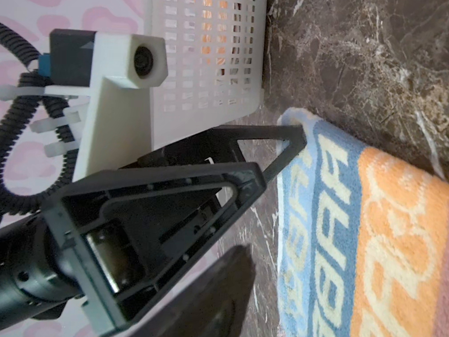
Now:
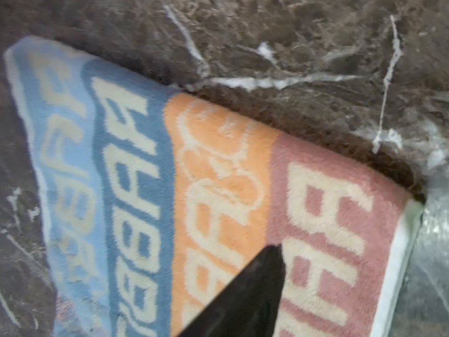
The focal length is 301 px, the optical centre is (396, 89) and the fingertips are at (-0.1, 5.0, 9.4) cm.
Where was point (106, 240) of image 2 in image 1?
[310, 281]
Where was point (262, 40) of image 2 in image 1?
out of view
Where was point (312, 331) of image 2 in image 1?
out of view
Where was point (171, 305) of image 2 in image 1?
out of view
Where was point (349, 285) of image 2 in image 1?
out of view
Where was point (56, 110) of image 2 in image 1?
[296, 160]
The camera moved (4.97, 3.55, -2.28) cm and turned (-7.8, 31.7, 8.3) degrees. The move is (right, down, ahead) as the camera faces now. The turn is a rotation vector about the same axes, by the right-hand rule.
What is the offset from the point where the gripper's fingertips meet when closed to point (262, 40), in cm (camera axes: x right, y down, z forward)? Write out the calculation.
In image 1: out of view, so can't triangulate
Depth by eye ≈ 13.9 cm
Right of the camera ≈ -6.2 cm
Down from the camera ≈ -2.1 cm
From the fingertips = (right, down, depth) - fingertips = (-6.2, -2.1, 13.9) - (-0.1, 5.0, 9.4) = (-6.1, -7.1, 4.5) cm
Between the fingers? no
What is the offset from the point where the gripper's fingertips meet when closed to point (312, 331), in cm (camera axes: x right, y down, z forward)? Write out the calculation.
In image 1: out of view, so can't triangulate
Depth by eye ≈ 15.1 cm
Right of the camera ≈ -4.3 cm
Down from the camera ≈ 11.4 cm
From the fingertips = (right, down, depth) - fingertips = (-4.3, 11.4, 15.1) - (-0.1, 5.0, 9.4) = (-4.2, 6.4, 5.7) cm
Between the fingers? no
